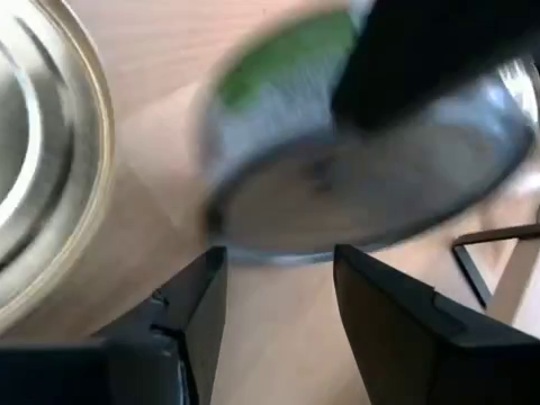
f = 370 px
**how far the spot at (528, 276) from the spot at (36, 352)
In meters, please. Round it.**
0.19 m.

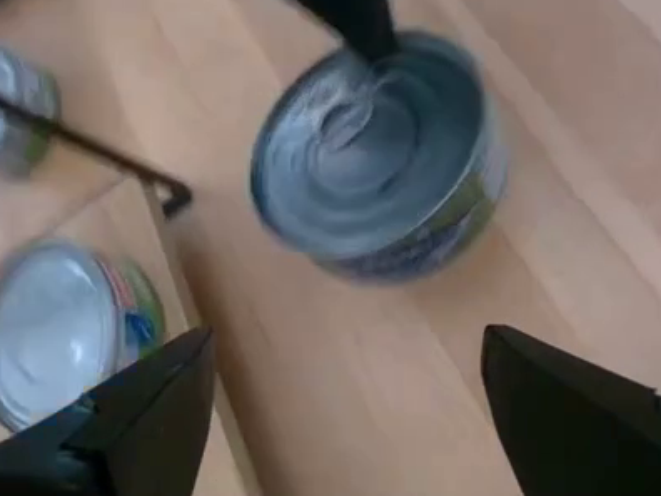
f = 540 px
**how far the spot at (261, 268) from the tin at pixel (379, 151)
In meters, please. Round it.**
0.13 m.

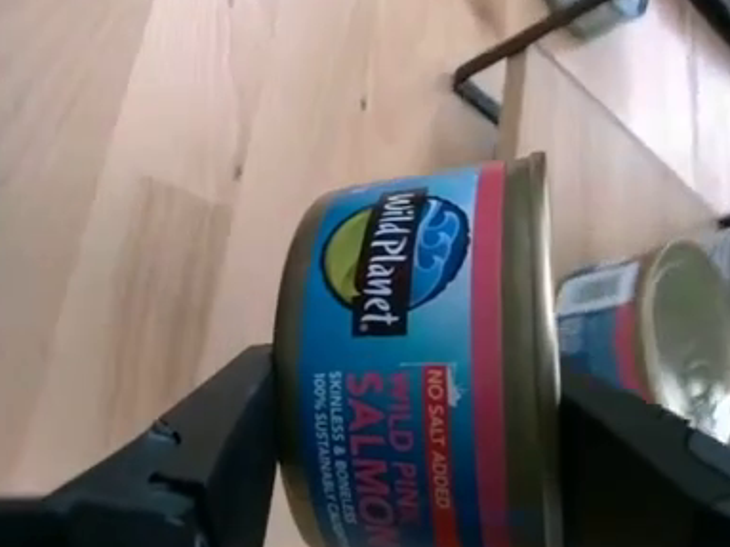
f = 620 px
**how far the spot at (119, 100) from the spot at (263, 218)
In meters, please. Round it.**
0.06 m.

